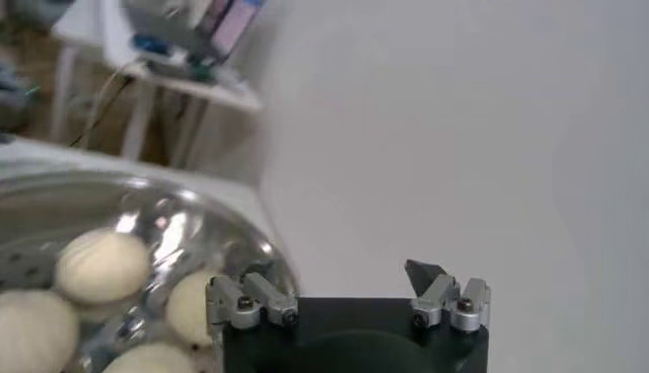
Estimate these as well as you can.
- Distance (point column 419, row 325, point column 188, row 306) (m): 0.248
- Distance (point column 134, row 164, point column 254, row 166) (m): 0.327
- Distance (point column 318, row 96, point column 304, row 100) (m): 0.064
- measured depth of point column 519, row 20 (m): 0.408
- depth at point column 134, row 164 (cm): 73.5
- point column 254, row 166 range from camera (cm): 98.3
